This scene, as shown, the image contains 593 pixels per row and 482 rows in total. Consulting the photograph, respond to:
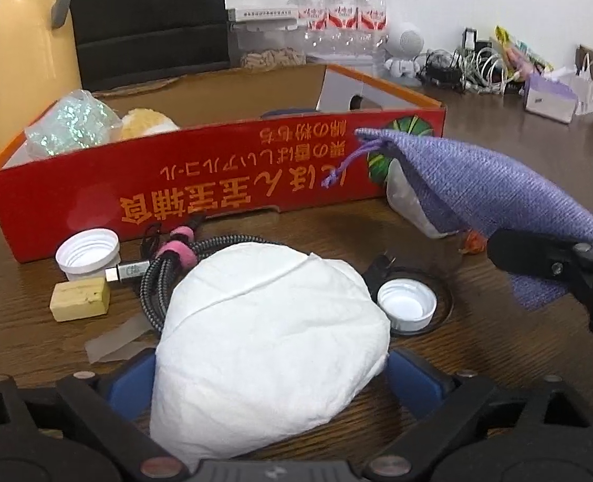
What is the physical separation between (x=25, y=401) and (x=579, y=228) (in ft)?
0.64

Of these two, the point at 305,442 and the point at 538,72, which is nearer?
the point at 305,442

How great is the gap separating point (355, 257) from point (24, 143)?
10.42 inches

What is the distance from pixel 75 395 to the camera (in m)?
0.08

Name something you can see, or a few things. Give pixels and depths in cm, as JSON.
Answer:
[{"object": "yellow thermos jug", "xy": [22, 37], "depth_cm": 32.3}, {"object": "yellow block", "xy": [80, 299], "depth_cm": 18.0}, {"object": "white bottle cap", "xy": [407, 306], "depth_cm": 18.7}, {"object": "larger white cap", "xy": [88, 257], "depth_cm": 20.3}, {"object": "white crumpled mask", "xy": [269, 341], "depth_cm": 13.0}, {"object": "red cardboard box", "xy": [227, 189], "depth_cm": 24.8}]

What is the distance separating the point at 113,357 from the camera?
0.521 feet

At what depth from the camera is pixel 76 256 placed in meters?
0.20

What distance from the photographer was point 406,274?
0.710ft

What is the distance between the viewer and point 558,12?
79.1 centimetres

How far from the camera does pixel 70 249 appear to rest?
0.687 ft

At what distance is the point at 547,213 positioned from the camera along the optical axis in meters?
0.14

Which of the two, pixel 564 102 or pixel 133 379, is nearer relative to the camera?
pixel 133 379

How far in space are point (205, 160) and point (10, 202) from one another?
5.08 inches

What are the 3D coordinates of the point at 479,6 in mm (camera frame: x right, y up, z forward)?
(437, 555, 732)

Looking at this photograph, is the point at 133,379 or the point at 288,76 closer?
the point at 133,379

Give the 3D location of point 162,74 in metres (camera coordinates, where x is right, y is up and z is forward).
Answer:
(-0.200, 0.254, 0.535)

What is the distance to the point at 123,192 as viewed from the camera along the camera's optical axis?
8.79 inches

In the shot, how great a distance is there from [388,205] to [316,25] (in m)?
0.49
